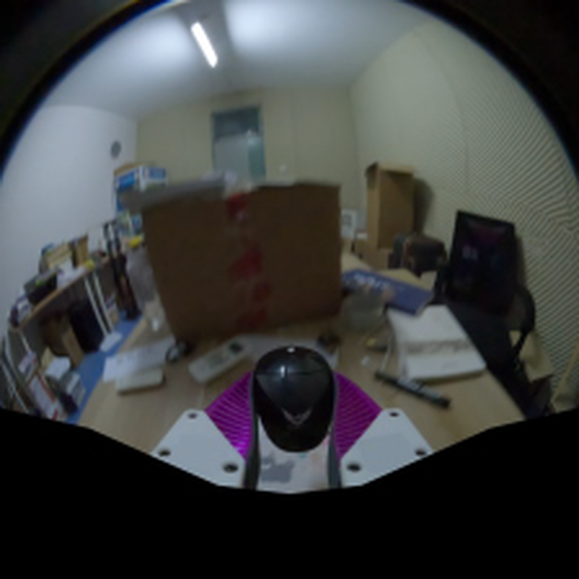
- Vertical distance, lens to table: 11.7 in
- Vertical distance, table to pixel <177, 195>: 12.8 in
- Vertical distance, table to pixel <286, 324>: 0.0 in
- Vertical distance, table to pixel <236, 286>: 4.8 in
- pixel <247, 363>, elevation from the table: 0.0 in
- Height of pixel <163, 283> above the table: 6.1 in
